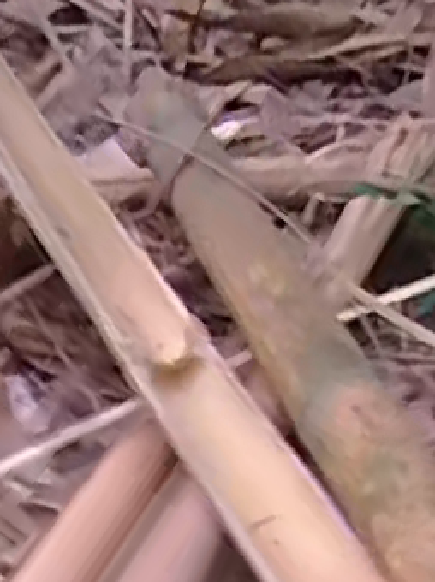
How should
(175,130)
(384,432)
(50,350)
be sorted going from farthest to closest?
(175,130) > (50,350) > (384,432)

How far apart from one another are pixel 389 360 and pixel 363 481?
266 mm

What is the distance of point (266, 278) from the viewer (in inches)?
29.65

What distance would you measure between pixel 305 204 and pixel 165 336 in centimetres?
30.4

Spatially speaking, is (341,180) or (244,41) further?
(244,41)

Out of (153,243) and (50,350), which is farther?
(153,243)

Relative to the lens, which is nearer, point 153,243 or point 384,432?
point 384,432

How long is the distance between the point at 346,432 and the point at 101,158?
1.641 feet

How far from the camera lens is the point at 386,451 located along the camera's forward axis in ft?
2.035

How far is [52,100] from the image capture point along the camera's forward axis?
1.119 meters

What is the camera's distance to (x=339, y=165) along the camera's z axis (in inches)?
37.66

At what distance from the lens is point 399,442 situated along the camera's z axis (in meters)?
0.624

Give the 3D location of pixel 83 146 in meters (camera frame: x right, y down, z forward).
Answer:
(-0.145, -0.155, 1.133)

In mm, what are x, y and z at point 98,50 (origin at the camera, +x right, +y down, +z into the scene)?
(-124, -250, 1101)

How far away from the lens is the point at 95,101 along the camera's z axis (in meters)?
1.123

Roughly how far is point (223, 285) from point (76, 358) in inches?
6.01

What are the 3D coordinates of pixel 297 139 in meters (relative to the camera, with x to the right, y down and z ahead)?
(0.085, -0.163, 1.137)

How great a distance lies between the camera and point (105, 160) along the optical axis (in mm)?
1047

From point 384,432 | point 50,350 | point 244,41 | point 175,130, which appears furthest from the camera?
point 244,41

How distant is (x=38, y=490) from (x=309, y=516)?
0.225 m

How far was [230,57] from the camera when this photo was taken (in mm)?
1233

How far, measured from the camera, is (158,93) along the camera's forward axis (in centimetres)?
92.7

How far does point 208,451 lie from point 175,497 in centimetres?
4.5
